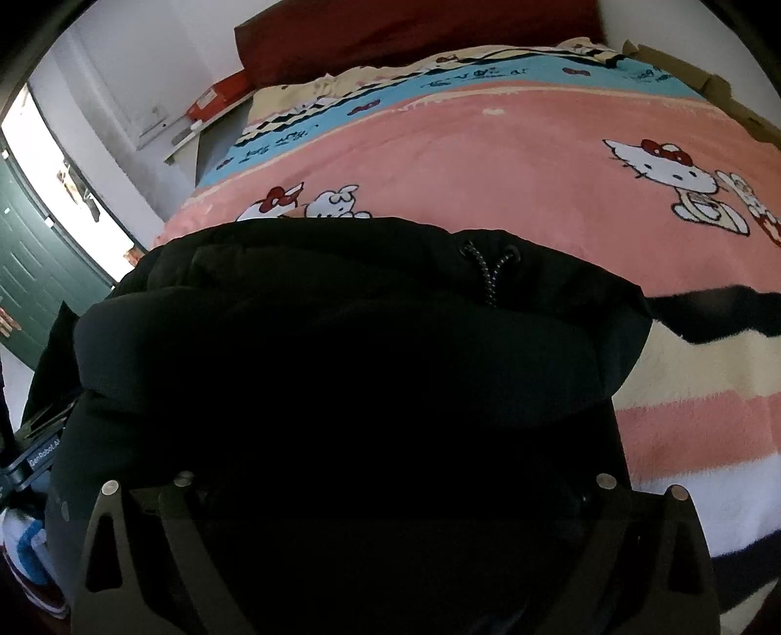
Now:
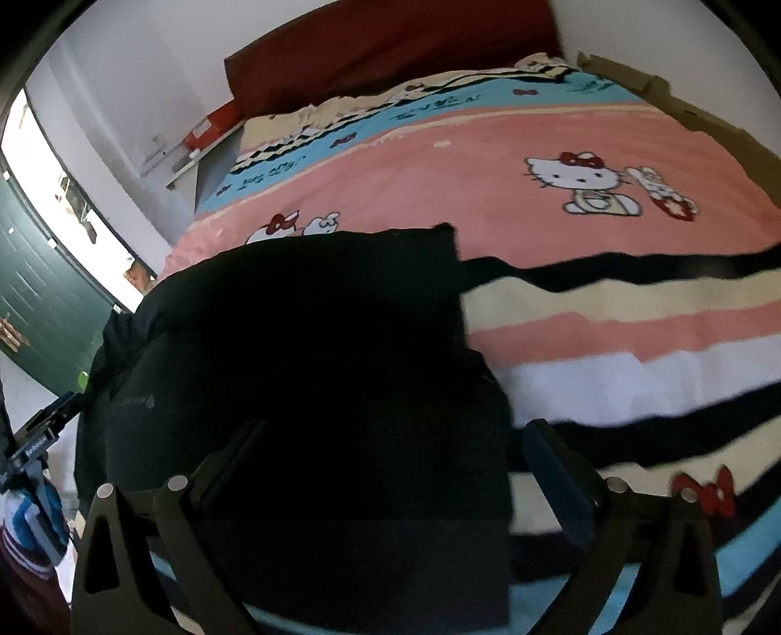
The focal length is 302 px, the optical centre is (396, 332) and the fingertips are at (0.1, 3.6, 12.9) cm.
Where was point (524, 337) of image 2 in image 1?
[670, 430]
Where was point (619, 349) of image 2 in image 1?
[771, 451]
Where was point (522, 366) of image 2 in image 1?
[661, 479]
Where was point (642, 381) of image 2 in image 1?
out of view
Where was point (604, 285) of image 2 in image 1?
[749, 344]
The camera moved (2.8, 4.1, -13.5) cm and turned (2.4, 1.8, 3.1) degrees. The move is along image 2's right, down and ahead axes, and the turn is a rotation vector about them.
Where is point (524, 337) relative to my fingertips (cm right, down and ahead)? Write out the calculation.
Match in image 1: (670, 430)
Lens distortion: too large to triangulate
Estimated depth ≈ 22.6 cm
Right of the camera ≈ 10.3 cm
Down from the camera ≈ 0.4 cm
From the fingertips = (right, down, depth) − fingertips = (10.3, 0.4, 22.6) − (0.1, 3.6, 12.9) = (10.2, -3.2, 9.7) cm
Between the fingers? no
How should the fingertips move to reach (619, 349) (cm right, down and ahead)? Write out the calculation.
Match in image 1: (771, 451)
Lens distortion: too large to triangulate
Estimated depth ≈ 19.0 cm
Right of the camera ≈ 17.5 cm
Down from the camera ≈ 1.3 cm
From the fingertips = (right, down, depth) − fingertips = (17.5, 1.3, 19.0) − (0.1, 3.6, 12.9) = (17.4, -2.3, 6.1) cm
Between the fingers? no
